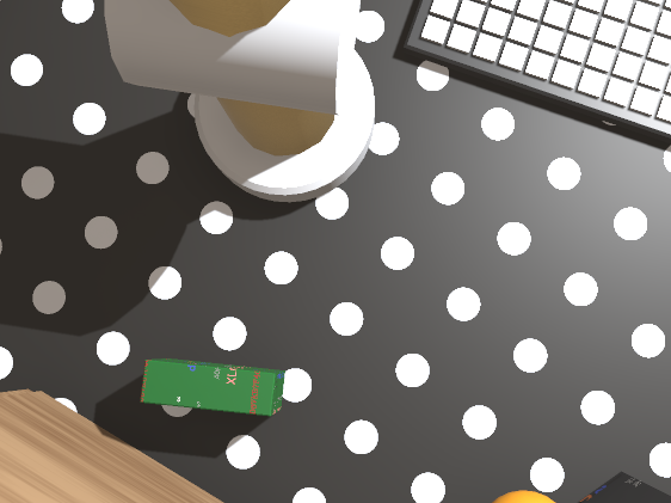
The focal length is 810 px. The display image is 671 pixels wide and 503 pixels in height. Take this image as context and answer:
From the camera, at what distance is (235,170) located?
54.5 cm

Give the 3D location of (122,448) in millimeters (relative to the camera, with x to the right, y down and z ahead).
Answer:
(-143, 132, 544)

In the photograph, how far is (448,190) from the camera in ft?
1.878

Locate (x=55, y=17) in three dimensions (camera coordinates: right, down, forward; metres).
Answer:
(-0.201, -0.168, 0.600)

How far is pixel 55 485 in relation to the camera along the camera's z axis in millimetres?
417

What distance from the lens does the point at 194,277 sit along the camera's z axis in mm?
573

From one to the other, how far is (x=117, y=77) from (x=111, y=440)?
10.07 inches

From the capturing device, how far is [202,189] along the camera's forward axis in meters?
0.581

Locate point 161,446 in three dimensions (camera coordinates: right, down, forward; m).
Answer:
(-0.120, 0.135, 0.561)

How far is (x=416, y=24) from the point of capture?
1.879 feet

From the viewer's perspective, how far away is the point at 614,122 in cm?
56.6

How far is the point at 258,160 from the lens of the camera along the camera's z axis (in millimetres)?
545

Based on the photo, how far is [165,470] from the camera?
21.71 inches
